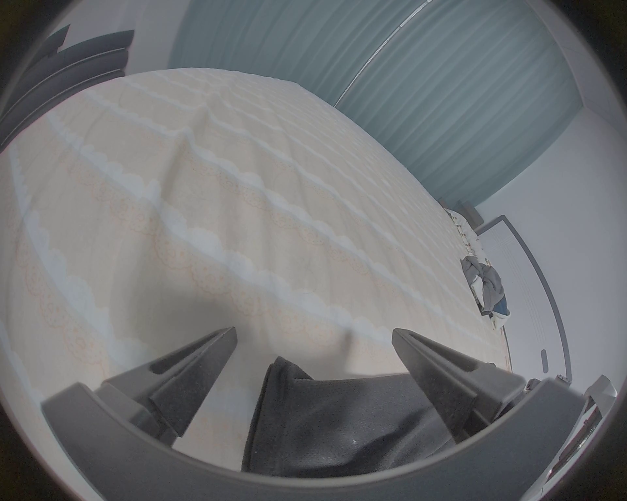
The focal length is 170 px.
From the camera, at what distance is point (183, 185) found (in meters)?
0.105

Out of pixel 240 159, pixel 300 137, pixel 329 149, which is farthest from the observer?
pixel 329 149

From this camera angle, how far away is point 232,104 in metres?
0.212

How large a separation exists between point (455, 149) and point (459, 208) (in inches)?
26.21

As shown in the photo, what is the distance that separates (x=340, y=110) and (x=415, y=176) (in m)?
0.893

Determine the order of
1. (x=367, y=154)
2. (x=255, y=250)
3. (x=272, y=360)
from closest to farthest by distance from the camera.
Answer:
(x=272, y=360) → (x=255, y=250) → (x=367, y=154)

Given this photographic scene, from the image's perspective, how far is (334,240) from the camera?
6.64 inches

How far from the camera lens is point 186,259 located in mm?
86

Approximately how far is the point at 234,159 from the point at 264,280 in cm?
12.7

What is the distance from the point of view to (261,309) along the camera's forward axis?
0.098 meters

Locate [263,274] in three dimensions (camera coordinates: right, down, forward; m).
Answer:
(-0.033, 0.016, 0.110)

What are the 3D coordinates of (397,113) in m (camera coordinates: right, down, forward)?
(0.650, -1.054, 0.989)

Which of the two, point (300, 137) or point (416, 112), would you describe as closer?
point (300, 137)

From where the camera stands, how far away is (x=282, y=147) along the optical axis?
0.209m

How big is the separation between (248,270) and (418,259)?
0.932ft

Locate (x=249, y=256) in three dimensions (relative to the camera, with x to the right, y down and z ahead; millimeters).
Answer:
(-43, 4, 111)

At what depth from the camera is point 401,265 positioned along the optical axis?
0.225 m

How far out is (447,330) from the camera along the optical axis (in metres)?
0.225

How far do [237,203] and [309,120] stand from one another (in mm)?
378

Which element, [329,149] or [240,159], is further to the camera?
[329,149]

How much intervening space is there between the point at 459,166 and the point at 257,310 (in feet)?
6.363

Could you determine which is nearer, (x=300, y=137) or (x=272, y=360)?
(x=272, y=360)

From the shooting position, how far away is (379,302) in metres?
0.161
